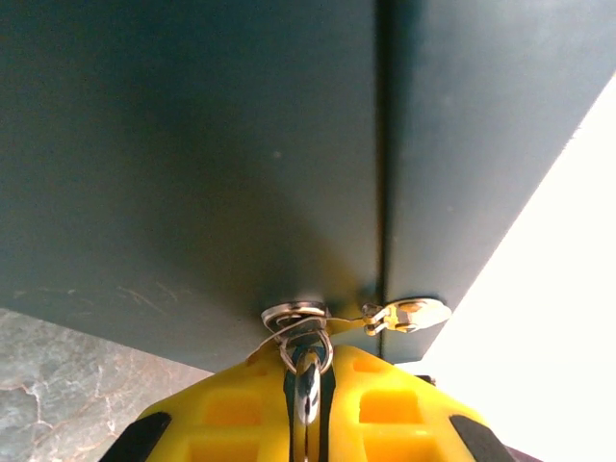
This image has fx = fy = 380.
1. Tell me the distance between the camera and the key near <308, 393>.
roughly 0.067 m
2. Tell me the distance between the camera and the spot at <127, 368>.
roughly 0.158 m
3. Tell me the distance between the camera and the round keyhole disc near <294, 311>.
roughly 0.075 m
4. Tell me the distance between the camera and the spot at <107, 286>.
roughly 0.064 m
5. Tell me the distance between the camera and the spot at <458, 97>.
roughly 0.038 m
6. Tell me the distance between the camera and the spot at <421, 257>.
roughly 0.066 m
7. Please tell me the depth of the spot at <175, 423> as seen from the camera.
roughly 0.061 m
